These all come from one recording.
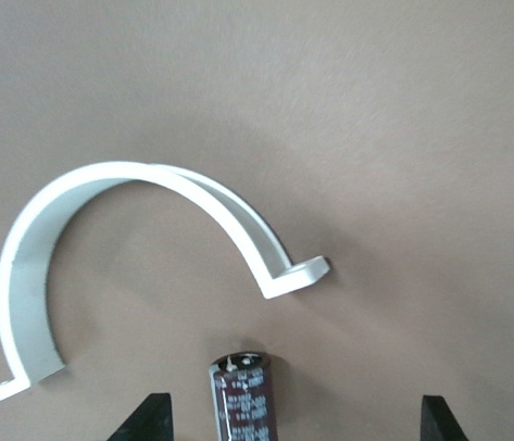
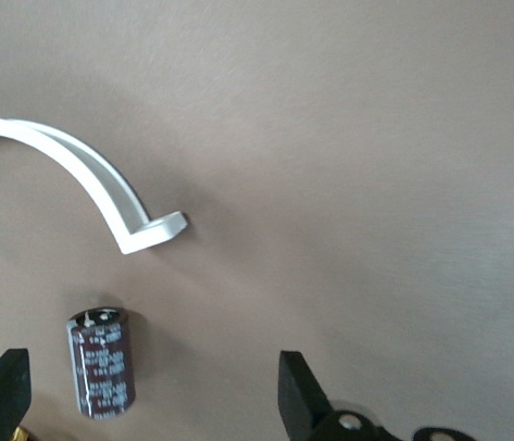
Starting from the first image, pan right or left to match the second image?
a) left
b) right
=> b
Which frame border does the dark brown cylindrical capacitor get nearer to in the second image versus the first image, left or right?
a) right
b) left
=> b
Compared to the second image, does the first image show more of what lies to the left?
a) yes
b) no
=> a
